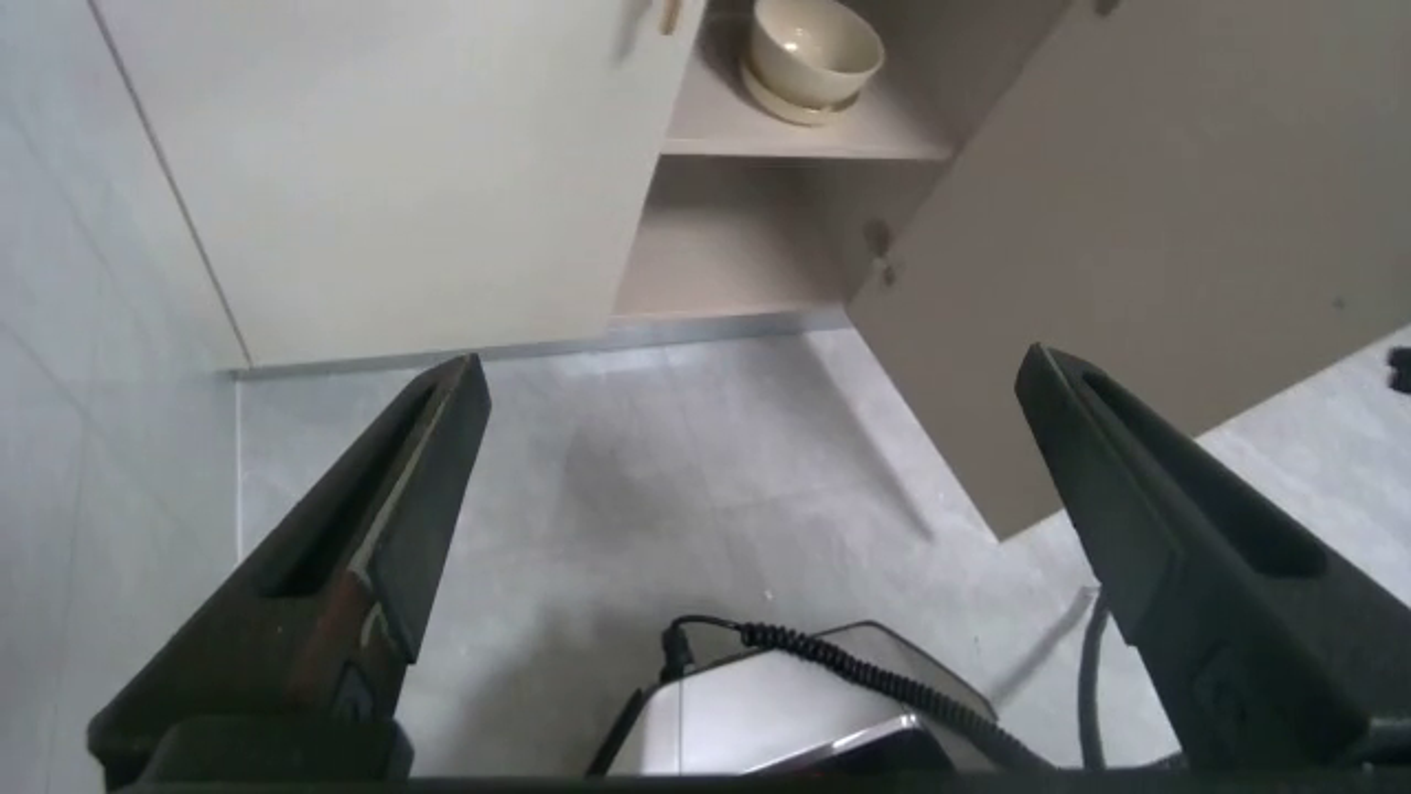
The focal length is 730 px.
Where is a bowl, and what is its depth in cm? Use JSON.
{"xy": [830, 45], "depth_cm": 80.7}
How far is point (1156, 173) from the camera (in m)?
0.66
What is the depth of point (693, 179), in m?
1.10
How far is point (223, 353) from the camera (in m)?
0.75
